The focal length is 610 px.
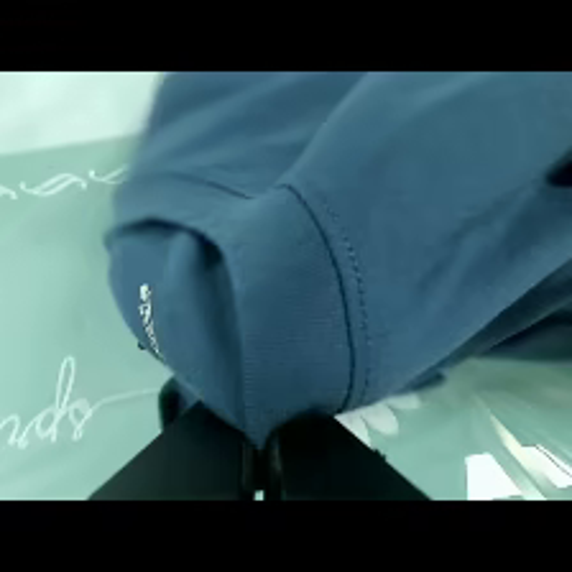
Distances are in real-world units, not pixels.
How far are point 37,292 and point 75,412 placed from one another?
0.214 ft

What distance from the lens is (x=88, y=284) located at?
12.10 inches

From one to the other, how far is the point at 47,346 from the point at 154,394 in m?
0.060

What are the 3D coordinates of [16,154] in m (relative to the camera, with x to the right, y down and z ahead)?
(-0.119, -0.067, 0.292)

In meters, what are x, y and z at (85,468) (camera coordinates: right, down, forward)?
(-0.095, 0.091, 0.323)

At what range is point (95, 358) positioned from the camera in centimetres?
31.4

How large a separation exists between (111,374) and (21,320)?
0.169 ft

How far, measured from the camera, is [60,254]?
0.304 metres

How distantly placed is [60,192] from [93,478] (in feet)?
0.491

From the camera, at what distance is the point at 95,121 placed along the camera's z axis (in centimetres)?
29.8

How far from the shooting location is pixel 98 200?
30.3 centimetres

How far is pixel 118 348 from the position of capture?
31.5 cm

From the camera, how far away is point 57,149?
296 mm

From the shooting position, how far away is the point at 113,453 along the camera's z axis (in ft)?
1.062

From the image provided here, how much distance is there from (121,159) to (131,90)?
0.110 ft

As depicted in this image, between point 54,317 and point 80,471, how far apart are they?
8.3 centimetres

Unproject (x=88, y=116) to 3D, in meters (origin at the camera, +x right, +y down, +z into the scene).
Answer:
(-0.086, -0.087, 0.297)

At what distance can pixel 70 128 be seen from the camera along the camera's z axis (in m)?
0.296
